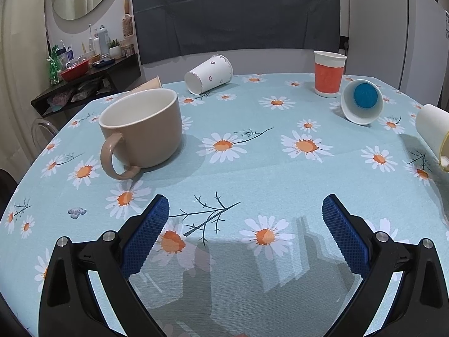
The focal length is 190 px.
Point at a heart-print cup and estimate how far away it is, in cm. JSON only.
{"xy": [209, 74], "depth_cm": 37.2}
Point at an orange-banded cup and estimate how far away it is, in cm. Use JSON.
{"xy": [328, 74], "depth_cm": 33.7}
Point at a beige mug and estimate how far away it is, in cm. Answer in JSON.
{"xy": [146, 130], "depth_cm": 16.3}
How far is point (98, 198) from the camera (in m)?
0.16
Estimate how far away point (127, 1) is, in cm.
65.2
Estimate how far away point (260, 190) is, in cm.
17.6
